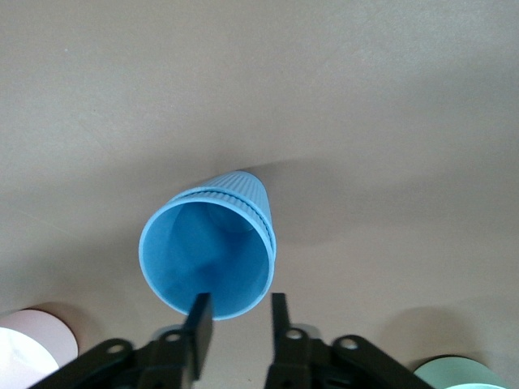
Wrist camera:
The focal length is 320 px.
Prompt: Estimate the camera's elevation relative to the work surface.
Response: 0.289 m.

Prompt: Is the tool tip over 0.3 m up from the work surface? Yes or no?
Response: No.

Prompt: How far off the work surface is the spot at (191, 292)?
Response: 0.132 m.

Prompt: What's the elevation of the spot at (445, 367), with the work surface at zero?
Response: 0.019 m.

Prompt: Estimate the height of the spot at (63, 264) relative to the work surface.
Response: 0.000 m.

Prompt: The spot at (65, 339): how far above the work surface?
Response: 0.018 m.

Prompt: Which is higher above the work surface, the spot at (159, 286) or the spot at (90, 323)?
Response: The spot at (159, 286).

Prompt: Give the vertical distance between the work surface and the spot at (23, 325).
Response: 0.033 m.

